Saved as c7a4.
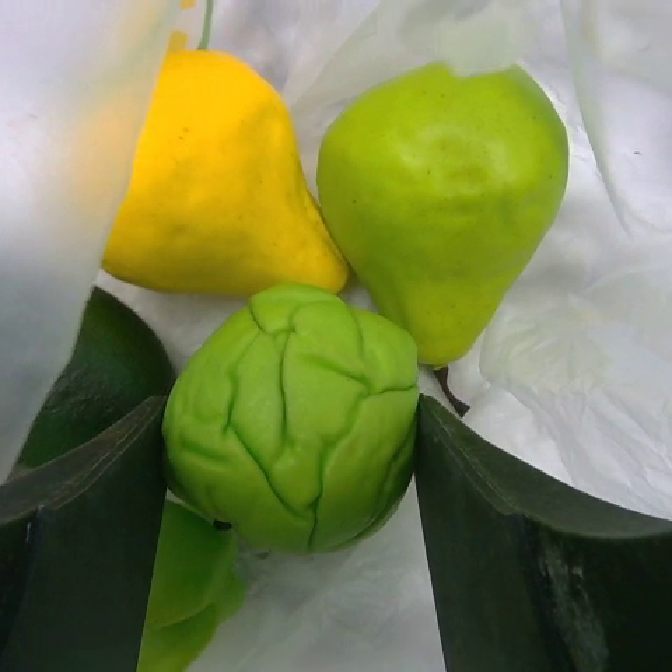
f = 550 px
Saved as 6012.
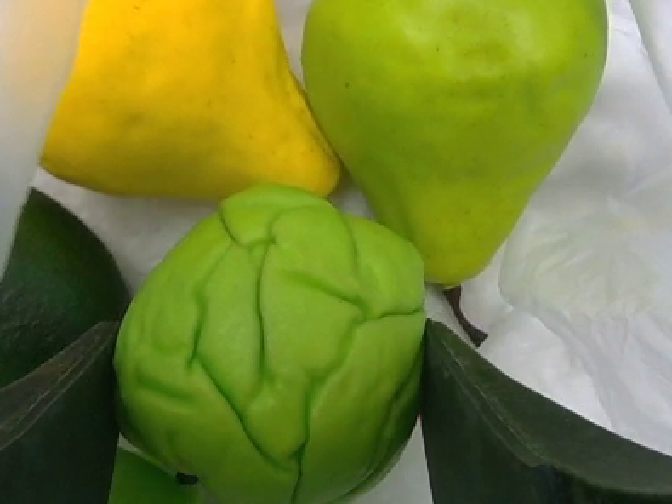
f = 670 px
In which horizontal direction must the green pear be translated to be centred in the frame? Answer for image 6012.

left

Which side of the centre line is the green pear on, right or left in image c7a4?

right

